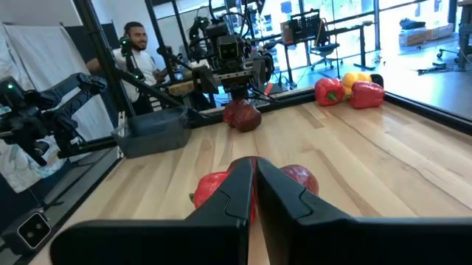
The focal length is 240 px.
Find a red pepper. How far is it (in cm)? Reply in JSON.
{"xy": [367, 91], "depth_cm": 59.4}
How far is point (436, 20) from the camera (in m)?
3.876
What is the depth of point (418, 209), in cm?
28.9
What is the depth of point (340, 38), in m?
3.896
